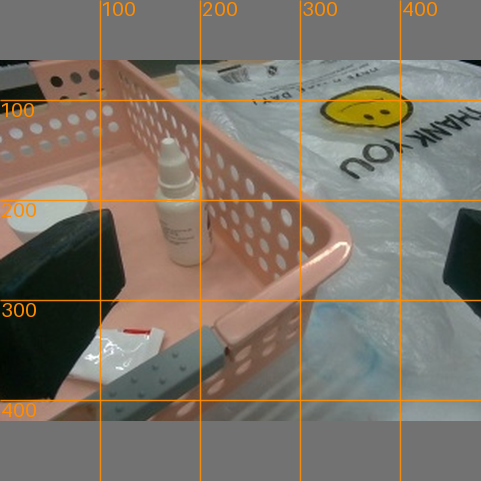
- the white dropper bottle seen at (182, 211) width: 27 millimeters
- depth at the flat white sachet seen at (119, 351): 175 millimeters
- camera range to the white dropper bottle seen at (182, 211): 187 millimeters
